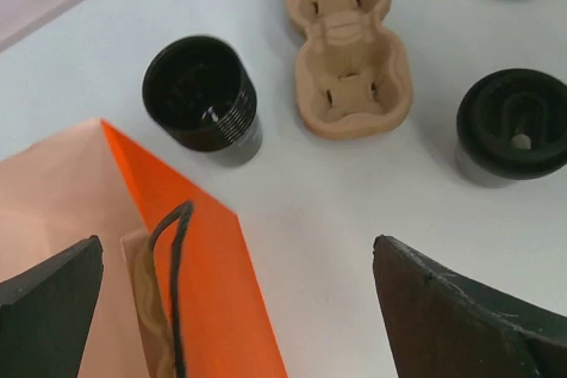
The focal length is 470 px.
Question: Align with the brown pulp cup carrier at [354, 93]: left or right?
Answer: right

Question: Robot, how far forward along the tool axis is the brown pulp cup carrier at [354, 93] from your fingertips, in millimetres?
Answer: 291 mm

